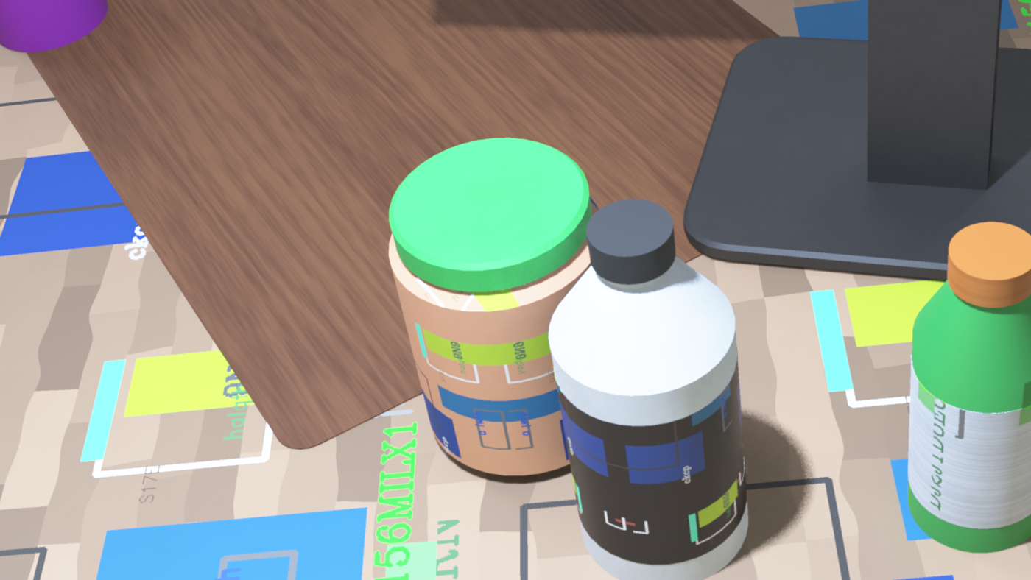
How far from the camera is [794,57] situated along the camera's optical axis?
2.952 feet

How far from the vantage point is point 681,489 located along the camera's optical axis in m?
0.638

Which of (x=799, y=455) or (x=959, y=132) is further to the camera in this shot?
(x=959, y=132)

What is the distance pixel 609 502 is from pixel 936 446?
0.403 feet

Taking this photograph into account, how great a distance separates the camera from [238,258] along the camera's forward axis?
85.7cm

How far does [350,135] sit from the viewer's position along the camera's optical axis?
91.8 centimetres

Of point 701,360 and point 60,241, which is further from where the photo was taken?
point 60,241

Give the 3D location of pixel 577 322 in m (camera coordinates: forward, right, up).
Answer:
(0.612, 0.022, -0.011)

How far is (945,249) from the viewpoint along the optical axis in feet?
2.557

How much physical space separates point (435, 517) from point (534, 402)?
0.229 ft

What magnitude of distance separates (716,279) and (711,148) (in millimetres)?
84

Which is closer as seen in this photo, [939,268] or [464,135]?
[939,268]

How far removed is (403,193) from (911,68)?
24.4 centimetres

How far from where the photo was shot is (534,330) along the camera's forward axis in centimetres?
66.6

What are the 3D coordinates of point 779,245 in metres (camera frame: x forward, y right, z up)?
(0.796, 0.121, 0.021)

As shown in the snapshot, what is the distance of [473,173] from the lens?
0.686 m

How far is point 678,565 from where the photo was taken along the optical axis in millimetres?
667
